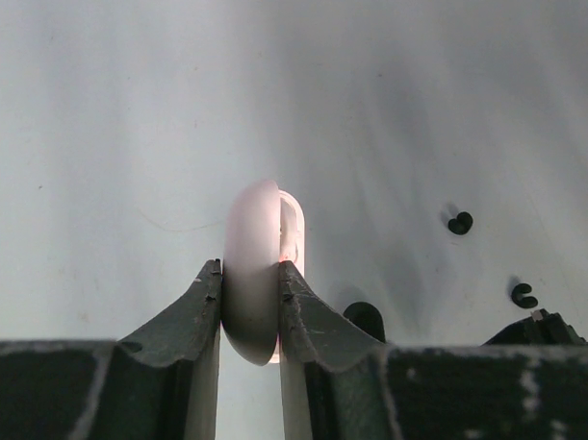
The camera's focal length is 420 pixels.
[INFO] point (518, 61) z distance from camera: 56.6 centimetres
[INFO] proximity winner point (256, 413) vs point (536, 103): point (256, 413)
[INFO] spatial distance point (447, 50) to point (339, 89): 16.9 centimetres
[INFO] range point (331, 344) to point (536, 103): 58.9 centimetres
